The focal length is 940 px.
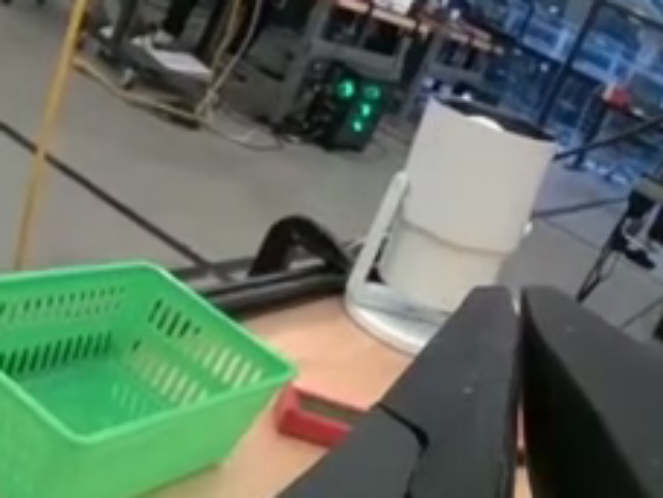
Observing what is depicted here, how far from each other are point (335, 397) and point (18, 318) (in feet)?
0.72

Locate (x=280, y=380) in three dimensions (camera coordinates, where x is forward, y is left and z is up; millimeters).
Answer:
(469, 23, -62)

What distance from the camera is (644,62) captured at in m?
4.31

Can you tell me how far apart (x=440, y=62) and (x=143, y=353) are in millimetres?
4399

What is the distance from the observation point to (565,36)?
4460mm

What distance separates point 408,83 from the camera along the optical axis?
4698 millimetres

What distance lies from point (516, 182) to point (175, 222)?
247.8 cm

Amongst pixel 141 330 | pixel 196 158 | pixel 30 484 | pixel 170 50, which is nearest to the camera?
pixel 30 484

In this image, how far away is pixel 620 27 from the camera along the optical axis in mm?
4337

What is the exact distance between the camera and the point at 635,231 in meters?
1.24

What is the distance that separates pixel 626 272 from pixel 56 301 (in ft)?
3.29

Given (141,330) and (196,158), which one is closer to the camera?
(141,330)

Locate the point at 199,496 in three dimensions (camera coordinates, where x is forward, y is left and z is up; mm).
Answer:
(457, 60, -113)

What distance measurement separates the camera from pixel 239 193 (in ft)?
12.02

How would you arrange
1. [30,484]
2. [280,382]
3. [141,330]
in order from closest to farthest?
[30,484], [280,382], [141,330]

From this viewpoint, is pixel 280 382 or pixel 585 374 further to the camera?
pixel 280 382

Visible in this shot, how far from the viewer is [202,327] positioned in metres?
0.51

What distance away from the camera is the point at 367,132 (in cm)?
452.4

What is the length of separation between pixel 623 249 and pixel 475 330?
4.091 ft

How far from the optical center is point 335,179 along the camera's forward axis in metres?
4.26

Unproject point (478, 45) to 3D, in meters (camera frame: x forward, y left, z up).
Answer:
(4.564, -0.731, 1.009)

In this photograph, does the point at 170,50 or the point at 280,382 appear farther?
the point at 170,50

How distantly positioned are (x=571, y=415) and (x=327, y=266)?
0.69 meters
